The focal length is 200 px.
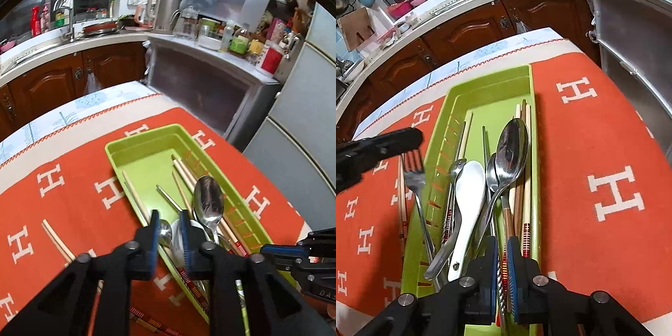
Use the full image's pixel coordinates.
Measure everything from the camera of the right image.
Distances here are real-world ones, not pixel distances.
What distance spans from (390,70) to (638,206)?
1038mm

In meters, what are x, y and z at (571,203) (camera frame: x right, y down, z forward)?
(0.061, 0.030, 0.166)

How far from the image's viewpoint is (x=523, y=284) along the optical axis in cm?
7.2

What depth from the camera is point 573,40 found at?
0.735m

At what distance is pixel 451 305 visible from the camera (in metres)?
0.057

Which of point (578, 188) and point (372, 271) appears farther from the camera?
point (372, 271)

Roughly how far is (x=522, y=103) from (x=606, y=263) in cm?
21.1

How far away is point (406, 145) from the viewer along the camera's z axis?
14.3cm

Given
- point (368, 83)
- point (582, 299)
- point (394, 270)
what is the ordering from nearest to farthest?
point (582, 299), point (394, 270), point (368, 83)

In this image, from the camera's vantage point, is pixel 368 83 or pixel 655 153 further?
pixel 368 83

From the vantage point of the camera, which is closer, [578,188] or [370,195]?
[578,188]

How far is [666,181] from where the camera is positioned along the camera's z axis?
0.459 feet

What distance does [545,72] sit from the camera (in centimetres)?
27.8

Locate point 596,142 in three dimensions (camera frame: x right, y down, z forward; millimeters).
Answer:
(96, -29, 187)

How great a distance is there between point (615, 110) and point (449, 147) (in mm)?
204

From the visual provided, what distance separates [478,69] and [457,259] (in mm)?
346

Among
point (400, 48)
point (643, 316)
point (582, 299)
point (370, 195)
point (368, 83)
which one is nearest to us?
point (582, 299)

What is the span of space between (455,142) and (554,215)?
15.2 centimetres

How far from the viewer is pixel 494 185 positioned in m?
0.181

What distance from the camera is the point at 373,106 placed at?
30.37 inches

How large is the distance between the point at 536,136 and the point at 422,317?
0.144m

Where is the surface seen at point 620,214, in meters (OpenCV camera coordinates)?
(0.100, 0.036, 0.144)

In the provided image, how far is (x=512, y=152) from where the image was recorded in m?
0.176
